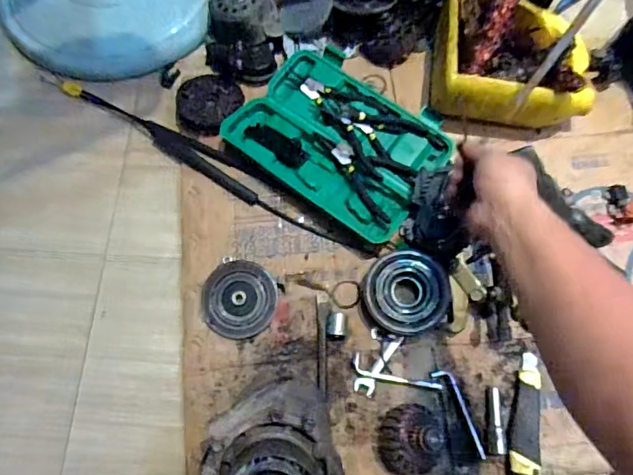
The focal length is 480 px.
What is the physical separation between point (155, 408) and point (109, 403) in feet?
0.209

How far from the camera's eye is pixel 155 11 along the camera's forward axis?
0.782 metres

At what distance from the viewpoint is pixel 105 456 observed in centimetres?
64.0

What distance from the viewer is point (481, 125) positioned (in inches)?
29.32

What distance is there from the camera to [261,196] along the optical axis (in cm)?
71.3

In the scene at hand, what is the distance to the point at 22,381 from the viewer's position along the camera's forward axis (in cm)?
68.1

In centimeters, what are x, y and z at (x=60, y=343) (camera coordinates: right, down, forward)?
(-36.1, 14.9, 68.9)

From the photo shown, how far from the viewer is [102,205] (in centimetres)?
73.5

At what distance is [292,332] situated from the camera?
664 millimetres

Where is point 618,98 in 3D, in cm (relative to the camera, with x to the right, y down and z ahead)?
(46.8, -21.5, 73.4)

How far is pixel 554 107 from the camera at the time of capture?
2.151ft

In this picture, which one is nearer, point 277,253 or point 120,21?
point 277,253

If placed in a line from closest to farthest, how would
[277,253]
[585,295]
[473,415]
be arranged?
[585,295]
[473,415]
[277,253]

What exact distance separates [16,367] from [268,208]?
0.415 metres

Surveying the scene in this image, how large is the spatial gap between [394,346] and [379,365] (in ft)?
0.109

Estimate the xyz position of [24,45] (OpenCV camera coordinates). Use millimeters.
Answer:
(-504, -331, 831)

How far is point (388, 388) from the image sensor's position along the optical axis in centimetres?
63.5

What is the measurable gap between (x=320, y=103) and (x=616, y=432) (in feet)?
1.880

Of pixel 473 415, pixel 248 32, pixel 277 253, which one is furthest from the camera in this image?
pixel 248 32

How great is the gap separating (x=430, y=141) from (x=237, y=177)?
0.293 metres

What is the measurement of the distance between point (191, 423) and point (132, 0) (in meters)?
0.663

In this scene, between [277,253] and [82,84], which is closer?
[277,253]

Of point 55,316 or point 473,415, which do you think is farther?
point 55,316
